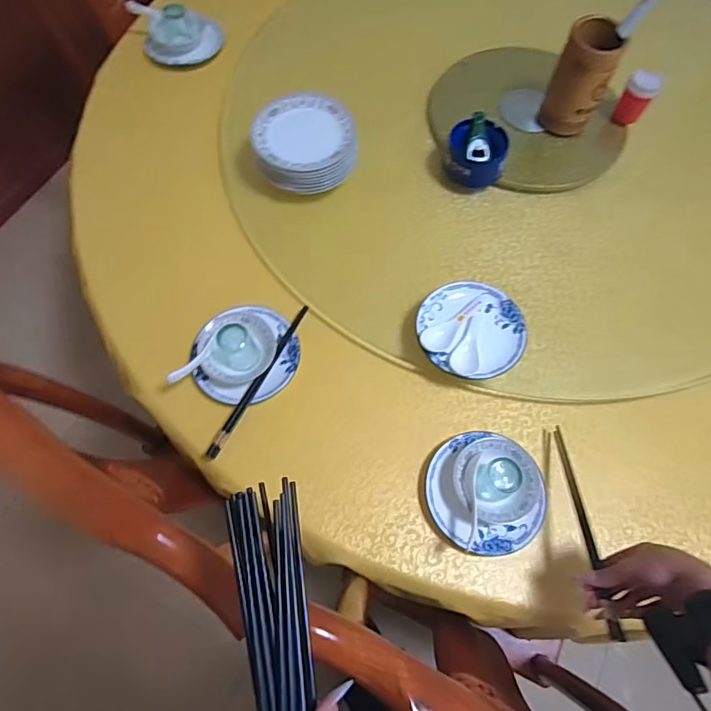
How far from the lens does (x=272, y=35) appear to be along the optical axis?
100.1 centimetres

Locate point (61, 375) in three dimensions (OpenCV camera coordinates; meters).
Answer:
(-1.041, 0.071, 1.731)

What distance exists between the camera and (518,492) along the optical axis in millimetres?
630

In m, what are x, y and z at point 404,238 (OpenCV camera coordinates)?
(0.086, -0.204, 0.852)

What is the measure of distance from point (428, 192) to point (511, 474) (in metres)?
0.523

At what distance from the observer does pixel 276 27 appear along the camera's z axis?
3.310 feet

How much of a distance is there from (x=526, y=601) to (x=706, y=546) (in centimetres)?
25.7

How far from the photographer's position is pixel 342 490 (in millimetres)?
666

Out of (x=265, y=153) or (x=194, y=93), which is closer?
(x=265, y=153)

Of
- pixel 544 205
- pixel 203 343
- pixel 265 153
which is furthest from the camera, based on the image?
pixel 544 205

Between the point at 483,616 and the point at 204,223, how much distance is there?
73.5 cm

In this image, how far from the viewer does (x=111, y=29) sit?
105.0 centimetres

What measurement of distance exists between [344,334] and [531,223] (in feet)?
1.262

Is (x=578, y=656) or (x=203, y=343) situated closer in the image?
(x=203, y=343)

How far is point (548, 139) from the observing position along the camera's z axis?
92.2 centimetres

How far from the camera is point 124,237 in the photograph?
0.810 meters

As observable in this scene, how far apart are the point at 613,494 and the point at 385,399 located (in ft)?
1.099

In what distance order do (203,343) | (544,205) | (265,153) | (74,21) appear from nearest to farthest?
(203,343)
(265,153)
(544,205)
(74,21)

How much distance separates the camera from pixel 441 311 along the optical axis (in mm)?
727

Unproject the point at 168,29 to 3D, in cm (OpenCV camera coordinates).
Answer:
(-38.9, -67.8, 101.7)

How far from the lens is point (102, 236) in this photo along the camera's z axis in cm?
80.4

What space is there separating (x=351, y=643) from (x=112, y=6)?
49.94 inches

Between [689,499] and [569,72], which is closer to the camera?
[689,499]
